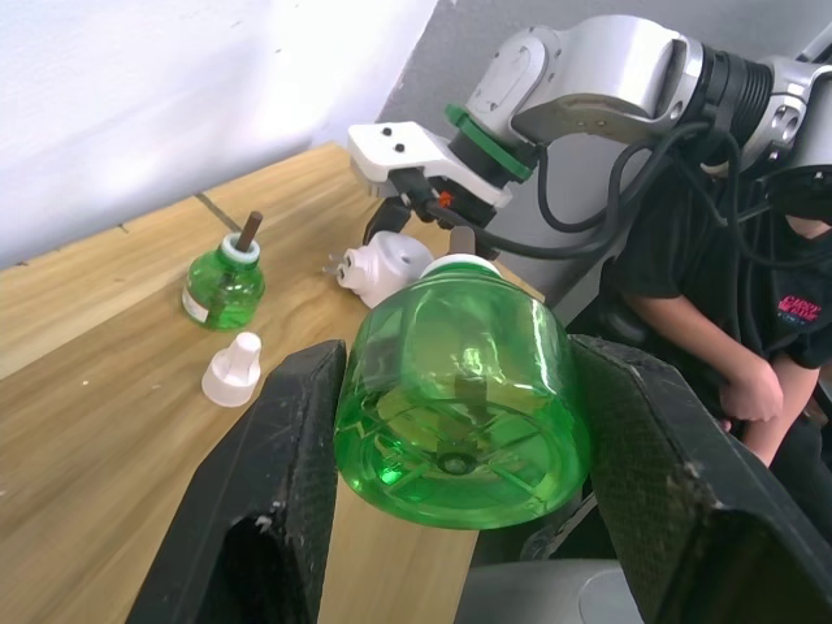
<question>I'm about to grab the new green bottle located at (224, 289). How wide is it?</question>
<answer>45 mm</answer>
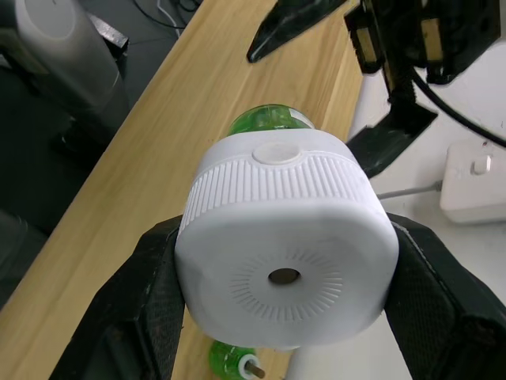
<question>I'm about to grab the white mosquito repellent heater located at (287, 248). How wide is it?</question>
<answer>51 mm</answer>
